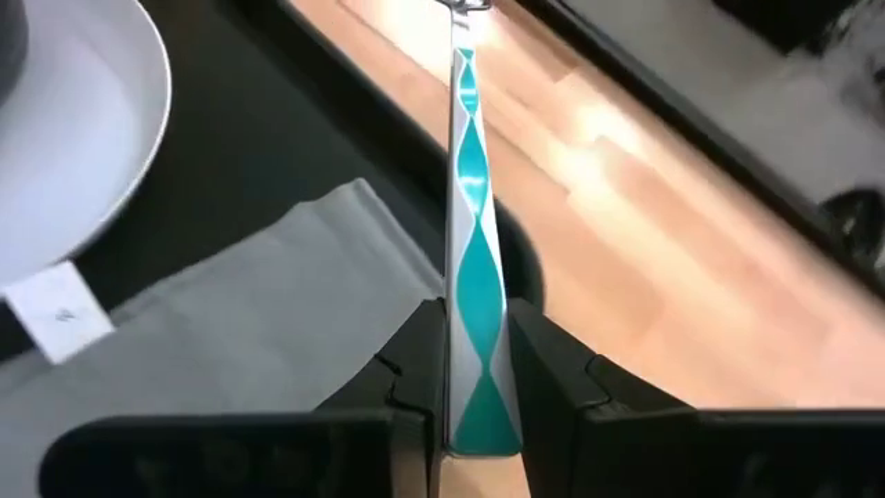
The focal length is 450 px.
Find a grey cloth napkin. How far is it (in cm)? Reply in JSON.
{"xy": [250, 334], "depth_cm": 22.1}
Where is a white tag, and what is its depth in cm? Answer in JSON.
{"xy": [57, 309], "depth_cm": 18.9}
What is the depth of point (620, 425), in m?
0.049
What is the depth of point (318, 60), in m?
0.303
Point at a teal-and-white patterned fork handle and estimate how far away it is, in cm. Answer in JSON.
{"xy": [484, 415], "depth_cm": 8.4}
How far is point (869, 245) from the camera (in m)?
0.352
